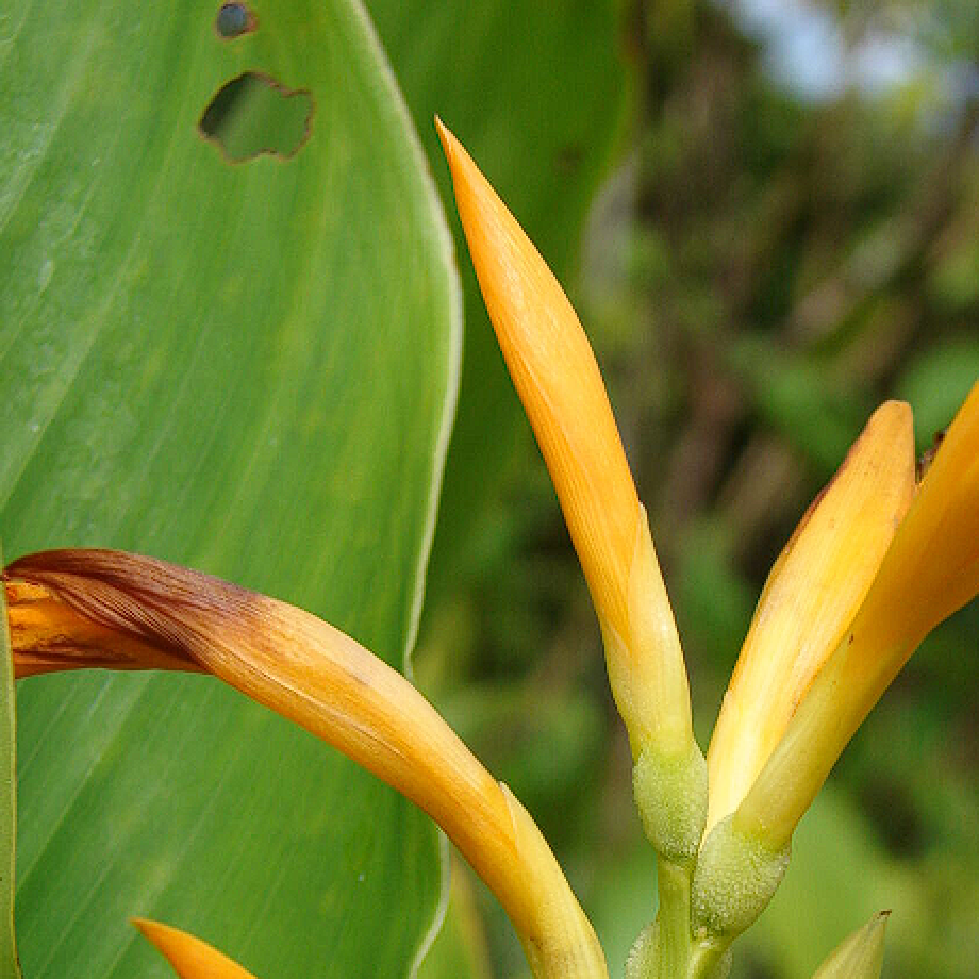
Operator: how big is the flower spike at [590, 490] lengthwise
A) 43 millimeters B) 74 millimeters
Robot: B) 74 millimeters
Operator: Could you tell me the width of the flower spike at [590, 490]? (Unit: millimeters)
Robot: 7 millimeters
